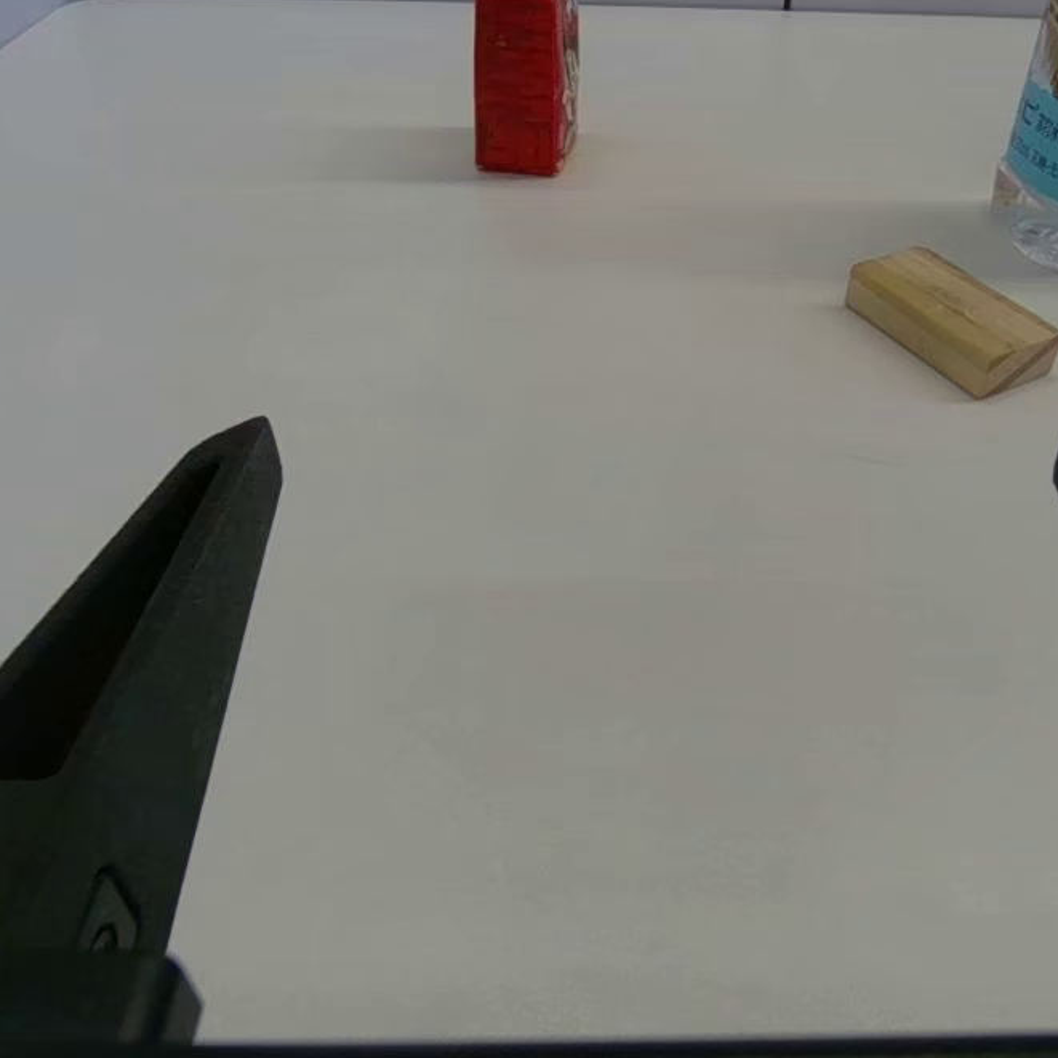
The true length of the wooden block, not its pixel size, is 6.5 cm.
